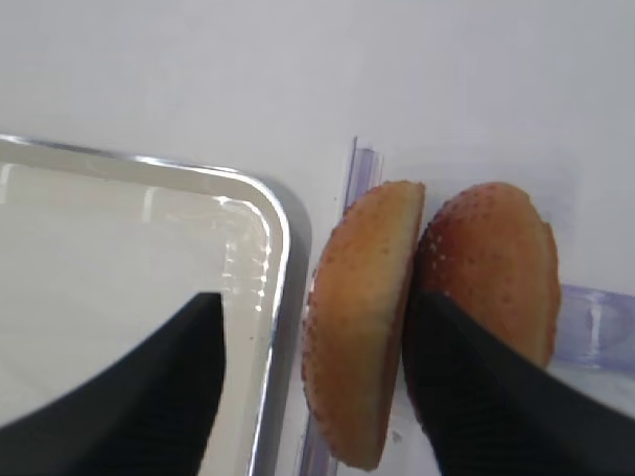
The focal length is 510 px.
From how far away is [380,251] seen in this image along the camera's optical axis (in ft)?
0.459

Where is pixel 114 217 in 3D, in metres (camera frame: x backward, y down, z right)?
(-0.244, -0.010, -0.097)

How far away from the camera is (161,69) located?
247mm

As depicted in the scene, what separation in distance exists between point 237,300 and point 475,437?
168 mm

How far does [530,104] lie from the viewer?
0.774ft

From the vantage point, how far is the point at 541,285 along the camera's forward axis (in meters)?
0.138

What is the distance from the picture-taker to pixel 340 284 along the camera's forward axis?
14.1 cm

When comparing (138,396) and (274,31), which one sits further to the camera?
(274,31)

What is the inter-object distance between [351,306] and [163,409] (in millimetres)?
67

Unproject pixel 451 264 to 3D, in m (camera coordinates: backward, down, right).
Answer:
(-0.153, 0.008, 0.040)

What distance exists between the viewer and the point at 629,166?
0.761 feet

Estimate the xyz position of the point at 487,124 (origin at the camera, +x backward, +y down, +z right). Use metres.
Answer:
(-0.237, -0.053, 0.079)

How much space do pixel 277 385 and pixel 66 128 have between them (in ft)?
0.523

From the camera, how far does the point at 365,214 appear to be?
15.1cm

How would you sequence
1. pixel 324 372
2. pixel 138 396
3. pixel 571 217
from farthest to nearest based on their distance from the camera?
1. pixel 571 217
2. pixel 324 372
3. pixel 138 396

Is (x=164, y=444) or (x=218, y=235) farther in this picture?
(x=218, y=235)

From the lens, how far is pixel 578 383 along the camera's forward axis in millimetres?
230

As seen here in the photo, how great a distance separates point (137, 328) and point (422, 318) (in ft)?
0.557

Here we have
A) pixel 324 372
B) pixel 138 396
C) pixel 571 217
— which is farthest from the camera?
pixel 571 217

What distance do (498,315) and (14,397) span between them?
0.730ft

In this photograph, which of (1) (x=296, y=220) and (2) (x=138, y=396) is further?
(1) (x=296, y=220)

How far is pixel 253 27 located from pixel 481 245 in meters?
0.163

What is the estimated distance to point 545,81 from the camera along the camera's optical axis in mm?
236
